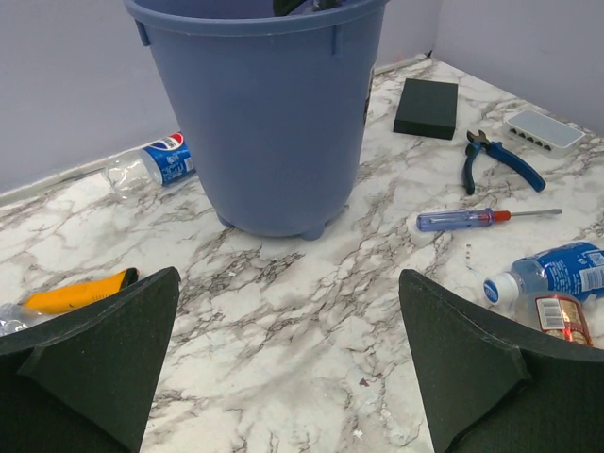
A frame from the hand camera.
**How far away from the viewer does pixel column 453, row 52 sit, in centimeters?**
Roughly 84.2 cm.

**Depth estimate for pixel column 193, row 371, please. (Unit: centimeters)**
The camera is 36.9 cm from pixel column 193, row 371.

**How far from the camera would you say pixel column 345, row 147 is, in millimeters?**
Estimated at 386 mm.

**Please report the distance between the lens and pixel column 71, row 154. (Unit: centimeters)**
Somewhere near 59.9 cm.

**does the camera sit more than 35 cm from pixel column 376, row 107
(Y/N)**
Y

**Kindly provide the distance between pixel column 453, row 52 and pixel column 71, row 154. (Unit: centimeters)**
Straight line: 81.4 cm.

